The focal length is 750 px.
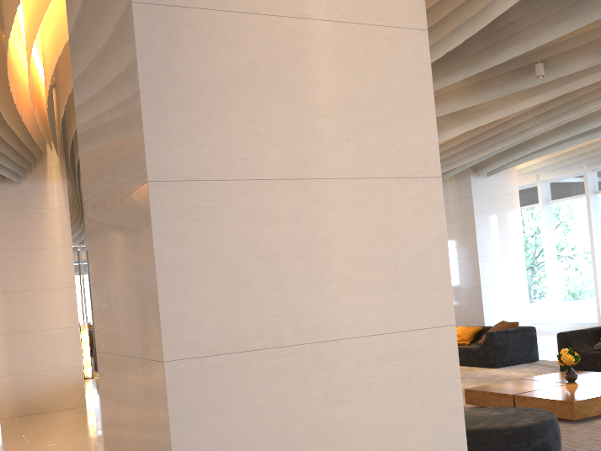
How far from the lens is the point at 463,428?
305cm

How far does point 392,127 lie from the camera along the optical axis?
121 inches

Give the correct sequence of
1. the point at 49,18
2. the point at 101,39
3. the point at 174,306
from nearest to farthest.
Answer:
the point at 174,306, the point at 101,39, the point at 49,18

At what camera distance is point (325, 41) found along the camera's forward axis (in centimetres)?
298

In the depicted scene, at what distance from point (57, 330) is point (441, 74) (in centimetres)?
709

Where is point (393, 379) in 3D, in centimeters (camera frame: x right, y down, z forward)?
(37, 62, 293)

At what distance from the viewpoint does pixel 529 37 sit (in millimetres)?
6927

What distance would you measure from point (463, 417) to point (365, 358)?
1.76 ft

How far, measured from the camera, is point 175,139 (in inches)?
105

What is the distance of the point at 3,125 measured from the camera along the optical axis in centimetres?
978

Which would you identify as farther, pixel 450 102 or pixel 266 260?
pixel 450 102

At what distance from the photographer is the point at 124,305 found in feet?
10.00

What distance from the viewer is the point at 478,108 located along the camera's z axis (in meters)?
10.0

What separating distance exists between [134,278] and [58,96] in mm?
7393

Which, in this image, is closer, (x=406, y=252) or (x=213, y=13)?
(x=213, y=13)

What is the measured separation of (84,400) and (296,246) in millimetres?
9733

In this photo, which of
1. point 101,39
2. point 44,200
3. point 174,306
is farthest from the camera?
point 44,200

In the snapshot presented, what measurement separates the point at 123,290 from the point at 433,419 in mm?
1373

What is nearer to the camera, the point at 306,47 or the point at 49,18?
the point at 306,47

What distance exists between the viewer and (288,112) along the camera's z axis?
2.88m

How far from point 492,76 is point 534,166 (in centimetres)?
890

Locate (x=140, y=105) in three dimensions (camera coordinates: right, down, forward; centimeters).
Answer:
(-55, -41, 264)

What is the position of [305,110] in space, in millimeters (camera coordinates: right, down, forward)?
(19, -439, 2908)
